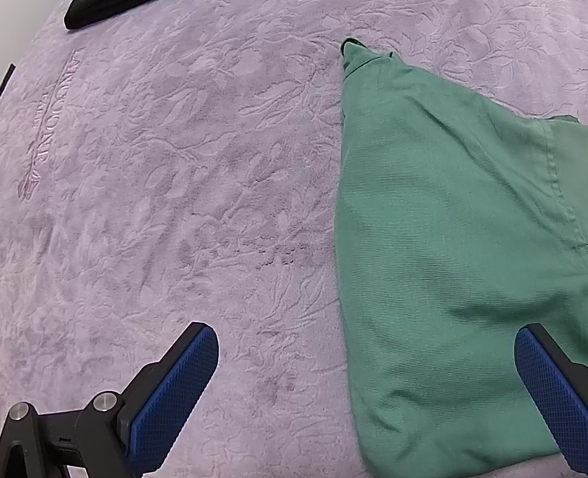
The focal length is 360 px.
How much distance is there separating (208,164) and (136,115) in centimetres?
13.2

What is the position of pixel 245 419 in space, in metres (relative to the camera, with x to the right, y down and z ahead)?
(-0.043, 0.142, 0.258)

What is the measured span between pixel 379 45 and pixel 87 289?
39.7 centimetres

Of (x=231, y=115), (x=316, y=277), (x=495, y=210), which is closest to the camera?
(x=495, y=210)

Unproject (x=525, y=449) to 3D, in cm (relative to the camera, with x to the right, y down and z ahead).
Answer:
(15.3, 15.4, 18.0)

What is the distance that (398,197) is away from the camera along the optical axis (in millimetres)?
238

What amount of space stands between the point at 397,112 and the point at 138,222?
259 millimetres

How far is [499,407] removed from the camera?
19.6cm

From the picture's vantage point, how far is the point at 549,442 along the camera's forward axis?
18.0 centimetres

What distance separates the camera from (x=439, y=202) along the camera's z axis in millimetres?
231

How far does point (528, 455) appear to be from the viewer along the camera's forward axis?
0.18m

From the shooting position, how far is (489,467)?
0.567ft

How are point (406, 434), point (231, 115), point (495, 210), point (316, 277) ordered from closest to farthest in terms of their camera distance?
point (406, 434)
point (495, 210)
point (316, 277)
point (231, 115)

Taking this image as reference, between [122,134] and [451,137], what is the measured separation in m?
0.35

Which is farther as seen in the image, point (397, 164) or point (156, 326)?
point (156, 326)

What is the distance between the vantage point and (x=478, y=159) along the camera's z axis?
240 millimetres

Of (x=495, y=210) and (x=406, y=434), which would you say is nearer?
(x=406, y=434)

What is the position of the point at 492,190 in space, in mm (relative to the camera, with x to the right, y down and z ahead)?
(143, -35, 230)

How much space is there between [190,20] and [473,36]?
0.36 m

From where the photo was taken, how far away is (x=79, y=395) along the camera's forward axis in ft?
0.98

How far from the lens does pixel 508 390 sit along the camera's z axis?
0.20 metres

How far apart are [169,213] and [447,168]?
0.809ft

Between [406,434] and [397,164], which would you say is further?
[397,164]
